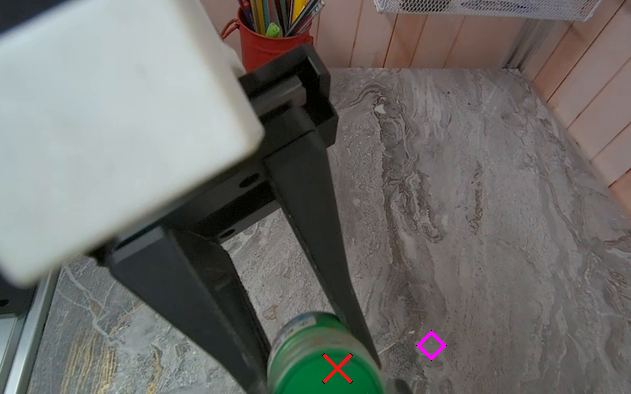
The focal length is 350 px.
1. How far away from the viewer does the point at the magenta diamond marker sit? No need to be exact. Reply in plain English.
The point at the magenta diamond marker is at a depth of 35cm.
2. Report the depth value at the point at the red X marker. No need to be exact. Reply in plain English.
Along the camera's viewing axis, the point at the red X marker is 9cm out.
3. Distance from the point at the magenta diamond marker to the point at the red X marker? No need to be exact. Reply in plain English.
The point at the red X marker and the point at the magenta diamond marker sit about 30cm from each other.
